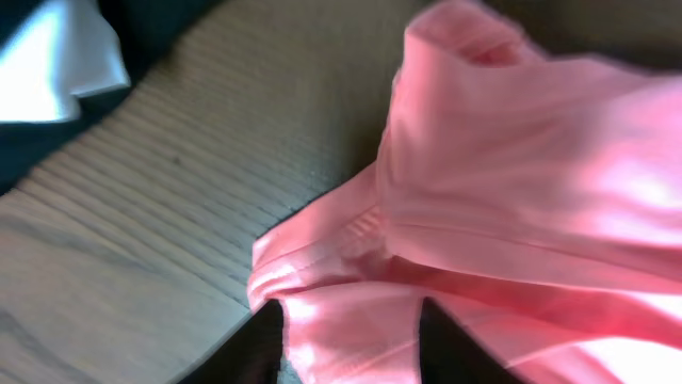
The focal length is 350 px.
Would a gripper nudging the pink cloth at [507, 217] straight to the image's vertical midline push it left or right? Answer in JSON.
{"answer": "left"}
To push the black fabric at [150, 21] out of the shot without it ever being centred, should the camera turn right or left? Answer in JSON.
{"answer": "right"}
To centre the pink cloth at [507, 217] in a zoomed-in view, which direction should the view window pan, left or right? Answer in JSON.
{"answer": "right"}
